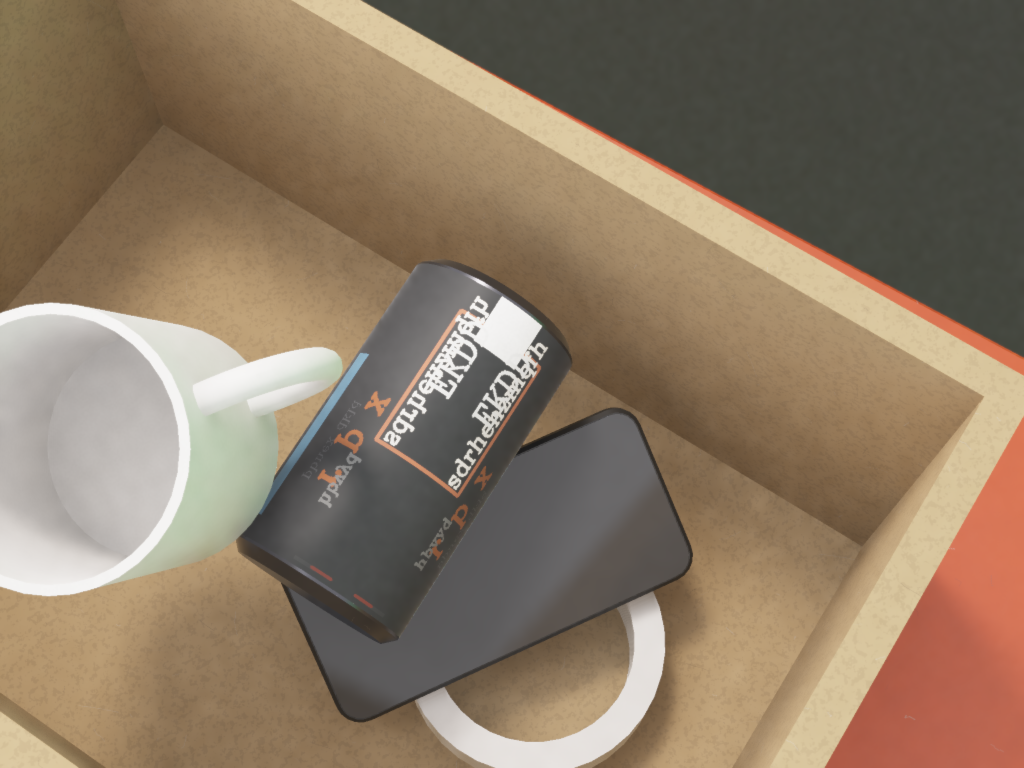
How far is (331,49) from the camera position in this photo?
52.7cm

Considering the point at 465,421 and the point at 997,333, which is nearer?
the point at 465,421

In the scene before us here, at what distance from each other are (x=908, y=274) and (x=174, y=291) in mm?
768

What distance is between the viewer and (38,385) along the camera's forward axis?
0.497m

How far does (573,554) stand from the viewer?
22.41 inches

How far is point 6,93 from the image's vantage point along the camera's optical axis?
22.50 inches

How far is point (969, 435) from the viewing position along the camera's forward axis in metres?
0.459

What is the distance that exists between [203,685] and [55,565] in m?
0.147

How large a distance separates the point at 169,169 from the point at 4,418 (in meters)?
0.223

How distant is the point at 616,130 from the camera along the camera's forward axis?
4.365ft

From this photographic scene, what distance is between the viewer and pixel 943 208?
115.9cm

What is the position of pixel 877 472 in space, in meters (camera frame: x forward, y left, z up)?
(0.552, -0.131, -0.032)

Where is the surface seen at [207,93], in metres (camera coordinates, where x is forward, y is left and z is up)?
(0.626, 0.124, 0.118)

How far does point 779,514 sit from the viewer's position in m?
0.623

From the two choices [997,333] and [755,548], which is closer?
[755,548]

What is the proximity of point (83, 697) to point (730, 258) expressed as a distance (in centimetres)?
30.4

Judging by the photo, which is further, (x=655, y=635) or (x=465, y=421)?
(x=655, y=635)
